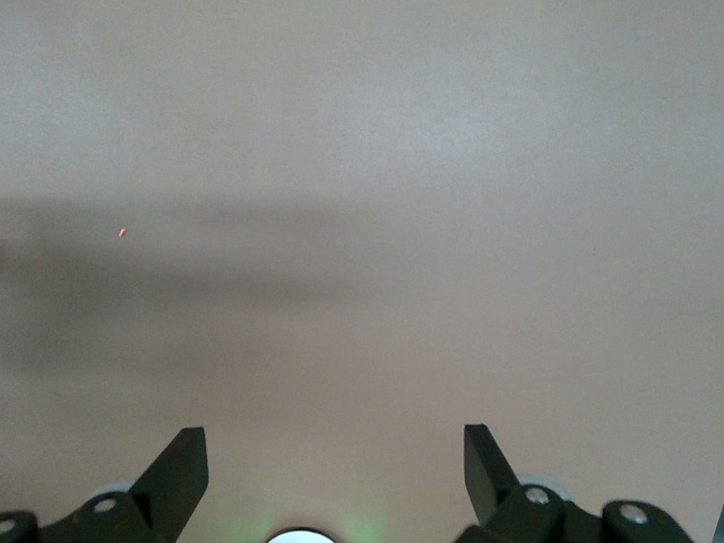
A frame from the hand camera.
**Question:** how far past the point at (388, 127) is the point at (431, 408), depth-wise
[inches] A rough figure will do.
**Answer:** About 4 inches

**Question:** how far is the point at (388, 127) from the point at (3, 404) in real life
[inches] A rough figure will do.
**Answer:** About 28 inches

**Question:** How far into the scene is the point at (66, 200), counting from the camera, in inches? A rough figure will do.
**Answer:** About 23 inches

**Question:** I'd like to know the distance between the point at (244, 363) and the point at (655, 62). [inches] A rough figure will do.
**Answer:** About 27 inches

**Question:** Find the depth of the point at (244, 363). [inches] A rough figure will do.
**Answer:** About 26 inches

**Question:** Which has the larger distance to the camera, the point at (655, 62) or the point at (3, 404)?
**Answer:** The point at (3, 404)

